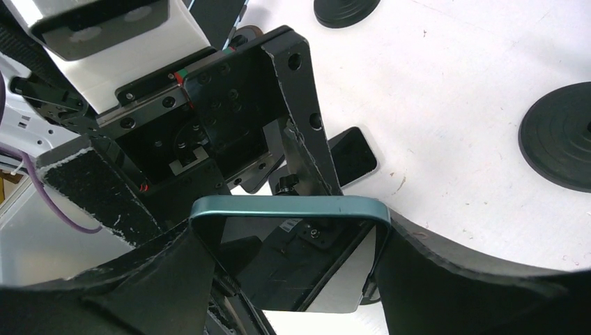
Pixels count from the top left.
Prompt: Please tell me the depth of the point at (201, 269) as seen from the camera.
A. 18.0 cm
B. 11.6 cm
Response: B

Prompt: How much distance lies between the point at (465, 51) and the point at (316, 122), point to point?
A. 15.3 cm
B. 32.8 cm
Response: B

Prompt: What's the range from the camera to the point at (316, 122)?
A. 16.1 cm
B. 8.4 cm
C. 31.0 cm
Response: A

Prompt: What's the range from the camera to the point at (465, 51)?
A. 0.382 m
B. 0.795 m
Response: A

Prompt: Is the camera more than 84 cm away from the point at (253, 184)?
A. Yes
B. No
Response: B

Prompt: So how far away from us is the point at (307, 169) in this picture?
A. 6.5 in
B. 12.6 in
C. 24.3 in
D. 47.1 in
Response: A

